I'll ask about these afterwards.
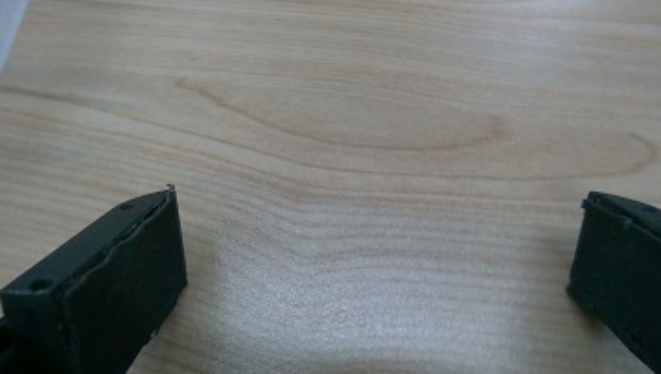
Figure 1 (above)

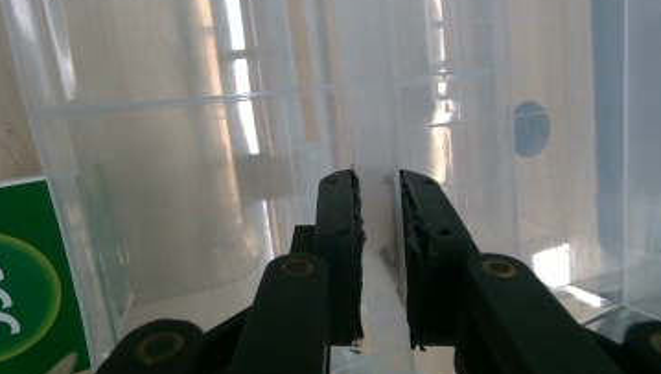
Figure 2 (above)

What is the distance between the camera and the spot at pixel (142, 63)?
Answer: 235 millimetres
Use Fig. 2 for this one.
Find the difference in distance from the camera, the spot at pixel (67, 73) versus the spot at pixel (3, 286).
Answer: 62 millimetres
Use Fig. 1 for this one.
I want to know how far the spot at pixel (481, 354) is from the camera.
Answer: 88 millimetres
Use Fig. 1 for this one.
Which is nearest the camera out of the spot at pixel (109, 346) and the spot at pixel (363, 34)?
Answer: the spot at pixel (109, 346)
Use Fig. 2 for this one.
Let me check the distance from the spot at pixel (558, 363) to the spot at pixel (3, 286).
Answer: 196 millimetres
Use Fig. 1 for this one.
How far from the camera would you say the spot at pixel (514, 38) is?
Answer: 128 millimetres
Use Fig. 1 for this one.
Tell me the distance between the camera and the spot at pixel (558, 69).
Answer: 122 millimetres
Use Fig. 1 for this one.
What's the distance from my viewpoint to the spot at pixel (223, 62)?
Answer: 127 millimetres
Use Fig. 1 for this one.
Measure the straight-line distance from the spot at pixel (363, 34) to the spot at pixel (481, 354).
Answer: 100 millimetres
